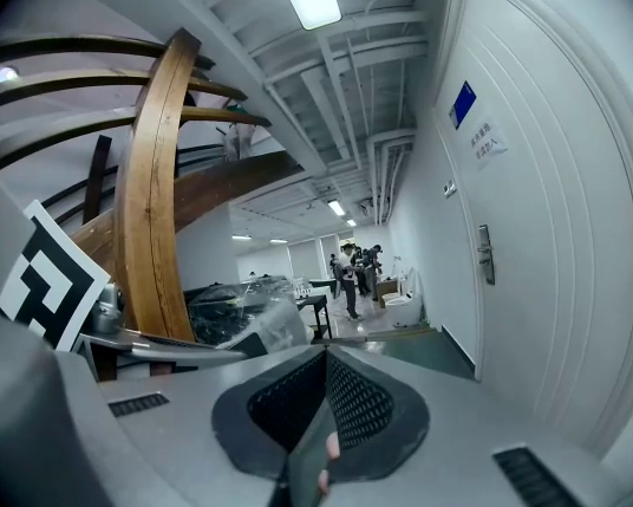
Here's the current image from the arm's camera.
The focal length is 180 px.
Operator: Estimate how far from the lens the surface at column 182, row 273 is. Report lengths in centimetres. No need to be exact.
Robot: about 168 cm
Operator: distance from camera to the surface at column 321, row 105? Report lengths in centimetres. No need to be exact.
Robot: about 118 cm
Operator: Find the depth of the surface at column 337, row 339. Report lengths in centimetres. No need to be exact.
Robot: about 231 cm
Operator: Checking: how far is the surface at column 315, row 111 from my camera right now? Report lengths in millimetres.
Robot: about 1518 mm
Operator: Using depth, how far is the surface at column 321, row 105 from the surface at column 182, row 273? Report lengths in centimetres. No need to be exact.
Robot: about 208 cm
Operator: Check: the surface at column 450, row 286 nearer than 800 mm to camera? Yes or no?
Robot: no
